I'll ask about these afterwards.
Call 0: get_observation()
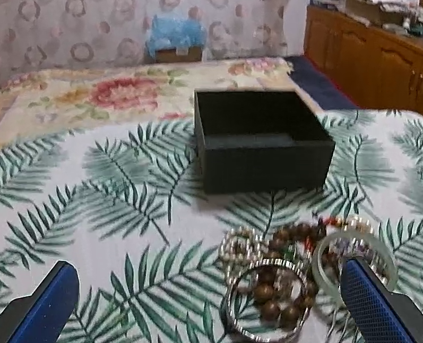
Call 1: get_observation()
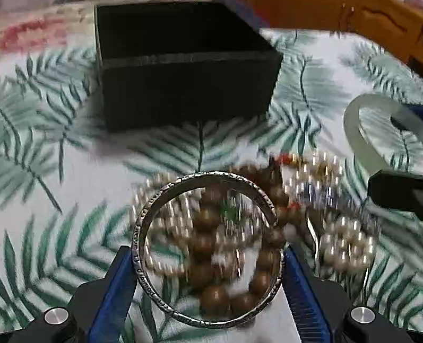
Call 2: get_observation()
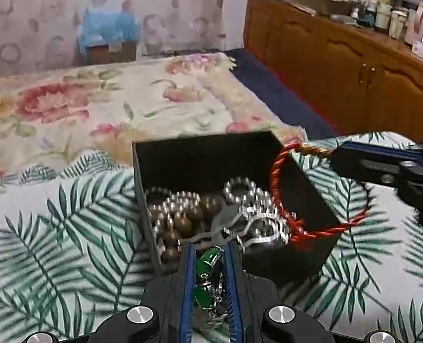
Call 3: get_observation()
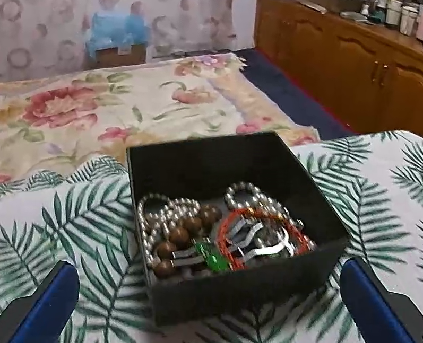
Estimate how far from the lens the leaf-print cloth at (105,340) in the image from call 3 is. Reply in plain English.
Relative to the camera, the leaf-print cloth at (105,340) in the image from call 3 sits at a depth of 18.2 centimetres.

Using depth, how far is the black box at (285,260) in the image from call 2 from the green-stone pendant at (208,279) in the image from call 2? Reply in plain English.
From the black box at (285,260) in the image from call 2 to the green-stone pendant at (208,279) in the image from call 2 it is 10.1 centimetres.

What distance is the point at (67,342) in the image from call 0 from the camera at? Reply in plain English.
From where the picture was taken, the point at (67,342) in the image from call 0 is about 18.9 centimetres away.

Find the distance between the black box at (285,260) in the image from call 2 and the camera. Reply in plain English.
The depth of the black box at (285,260) in the image from call 2 is 20.9 centimetres.

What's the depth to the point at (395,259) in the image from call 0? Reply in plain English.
Along the camera's viewing axis, the point at (395,259) in the image from call 0 is 25.3 centimetres out.

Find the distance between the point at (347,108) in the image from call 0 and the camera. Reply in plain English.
The point at (347,108) in the image from call 0 lies at roughly 115.7 centimetres from the camera.

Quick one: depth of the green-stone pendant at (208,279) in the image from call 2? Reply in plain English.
The z-distance from the camera to the green-stone pendant at (208,279) in the image from call 2 is 12.3 centimetres.

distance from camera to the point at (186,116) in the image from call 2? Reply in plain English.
The depth of the point at (186,116) in the image from call 2 is 100.2 centimetres.

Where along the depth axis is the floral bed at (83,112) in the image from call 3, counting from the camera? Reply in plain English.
The z-distance from the camera to the floral bed at (83,112) in the image from call 3 is 99.9 centimetres.

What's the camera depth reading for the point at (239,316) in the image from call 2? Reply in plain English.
Relative to the camera, the point at (239,316) in the image from call 2 sits at a depth of 8.1 centimetres.

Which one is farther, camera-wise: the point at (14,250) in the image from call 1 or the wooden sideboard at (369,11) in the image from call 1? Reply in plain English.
Of the two, the point at (14,250) in the image from call 1 and the wooden sideboard at (369,11) in the image from call 1, the farther is the wooden sideboard at (369,11) in the image from call 1.

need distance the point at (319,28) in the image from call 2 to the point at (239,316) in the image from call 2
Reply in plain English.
The point at (239,316) in the image from call 2 lies at a distance from the point at (319,28) in the image from call 2 of about 181.2 centimetres.

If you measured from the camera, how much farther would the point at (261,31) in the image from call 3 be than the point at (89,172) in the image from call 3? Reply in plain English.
The camera's distance to the point at (261,31) in the image from call 3 is greater than its distance to the point at (89,172) in the image from call 3 by 147.4 centimetres.

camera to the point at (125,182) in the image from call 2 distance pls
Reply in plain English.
The z-distance from the camera to the point at (125,182) in the image from call 2 is 30.4 centimetres.

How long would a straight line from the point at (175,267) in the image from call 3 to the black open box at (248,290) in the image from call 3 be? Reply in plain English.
Straight-line distance, the point at (175,267) in the image from call 3 to the black open box at (248,290) in the image from call 3: 4.8 centimetres.

